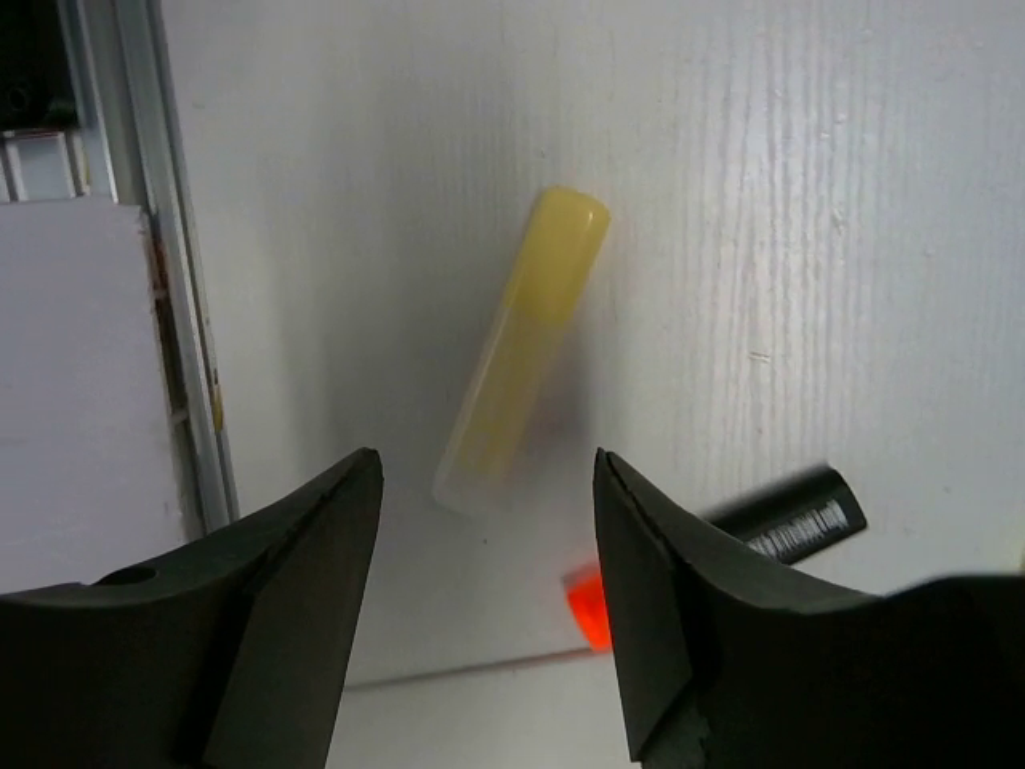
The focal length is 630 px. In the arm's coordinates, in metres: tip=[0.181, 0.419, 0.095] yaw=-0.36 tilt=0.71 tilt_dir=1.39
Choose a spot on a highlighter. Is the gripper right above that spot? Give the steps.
Highlighter: pixel (529, 337)
Spot straight below the gripper: (527, 402)
Gap right in the picture ≈ 0.001 m
Gap up in the picture ≈ 0.023 m
Picture right, in the arm's axes = (cos(yaw), sin(yaw)) = (cos(-0.36), sin(-0.36)) = (0.936, -0.352)
Picture up, in the arm's axes = (-sin(yaw), cos(yaw)) = (0.352, 0.936)
Move = gap right × picture right + gap up × picture up = 0.001 × (0.936, -0.352) + 0.023 × (0.352, 0.936) = (0.009, 0.021) m
Goal = tip + move = (0.181, 0.419) + (0.009, 0.021) = (0.190, 0.440) m
Length of the move = √(0.009² + 0.021²) = 0.023 m
Lined up (within 0.02 m)? 0.023 ≥ 0.02, so no
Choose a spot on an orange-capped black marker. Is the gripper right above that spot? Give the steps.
Orange-capped black marker: pixel (585, 606)
Spot straight below the gripper: (527, 402)
Gap right in the picture ≈ 0.022 m
Gap up in the picture ≈ -0.074 m
Picture right, in the arm's axes = (cos(yaw), sin(yaw)) = (cos(-0.36), sin(-0.36)) = (0.936, -0.352)
Picture up, in the arm's axes = (-sin(yaw), cos(yaw)) = (0.352, 0.936)
Move = gap right × picture right + gap up × picture up = 0.022 × (0.936, -0.352) + (-0.074) × (0.352, 0.936) = (-0.005, -0.077) m
Goal = tip + move = (0.181, 0.419) + (-0.005, -0.077) = (0.176, 0.342) m
Length of the move = √((-0.005)² + (-0.077)²) = 0.077 m
Lined up (within 0.02 m)? 0.077 ≥ 0.02, so no
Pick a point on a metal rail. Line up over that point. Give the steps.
Metal rail: pixel (167, 321)
Spot straight below the gripper: (527, 402)
Gap right in the picture ≈ -0.146 m
Gap up in the picture ≈ 0.025 m
Picture right, in the arm's axes = (cos(yaw), sin(yaw)) = (cos(-0.36), sin(-0.36)) = (0.936, -0.352)
Picture up, in the arm's axes = (-sin(yaw), cos(yaw)) = (0.352, 0.936)
Move = gap right × picture right + gap up × picture up = -0.146 × (0.936, -0.352) + 0.025 × (0.352, 0.936) = (-0.128, 0.075) m
Goal = tip + move = (0.181, 0.419) + (-0.128, 0.075) = (0.053, 0.494) m
Length of the move = √((-0.128)² + 0.075²) = 0.148 m
Already lined up (within 0.02 m)? 0.148 ≥ 0.02, so no
